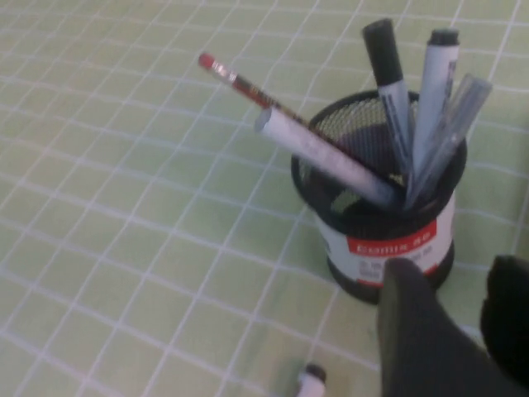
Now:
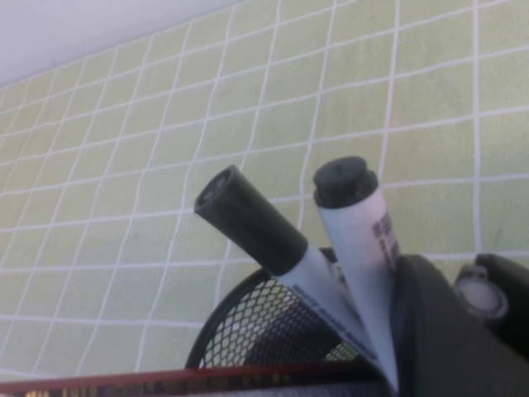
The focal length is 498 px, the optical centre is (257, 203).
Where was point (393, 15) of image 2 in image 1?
[452, 13]
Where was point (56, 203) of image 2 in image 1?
[152, 65]
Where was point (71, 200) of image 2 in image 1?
[166, 67]
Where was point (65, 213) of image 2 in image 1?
[159, 74]
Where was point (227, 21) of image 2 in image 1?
out of view
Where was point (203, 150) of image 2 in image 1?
[286, 60]
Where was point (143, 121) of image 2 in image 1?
[240, 28]
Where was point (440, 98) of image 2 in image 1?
[467, 73]
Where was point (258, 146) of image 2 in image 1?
[330, 69]
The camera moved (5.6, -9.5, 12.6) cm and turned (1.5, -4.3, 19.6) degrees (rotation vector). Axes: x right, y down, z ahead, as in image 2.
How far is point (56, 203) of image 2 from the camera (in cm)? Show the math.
Same point in image 1: (152, 65)
Lens distortion: small
Without the rotation = (152, 65) rotated by (-1.5, 4.3, -19.6) degrees = (153, 117)
Shift in x = 153 - 56 = 97 px
Pixels from centre = 153 - 257 = -104 px
Depth = (focal length * move right - pixels from centre * move ahead) / shift = (498 * 5.6 - (-104) * 12.6) / 97 = (2788.8 - (-1310.4)) / 97 = 4099.2 / 97 = 42.3 cm
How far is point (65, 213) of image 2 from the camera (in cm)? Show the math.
Same point in image 1: (159, 74)
Lens distortion: small
Without the rotation = (159, 74) rotated by (-1.5, 4.3, -19.6) degrees = (163, 123)
Shift in x = 163 - 65 = 98 px
Pixels from centre = 163 - 257 = -94 px
Depth = (focal length * move right - pixels from centre * move ahead) / shift = (498 * 5.6 - (-94) * 12.6) / 98 = (2788.8 - (-1184.4)) / 98 = 3973.2 / 98 = 40.5 cm
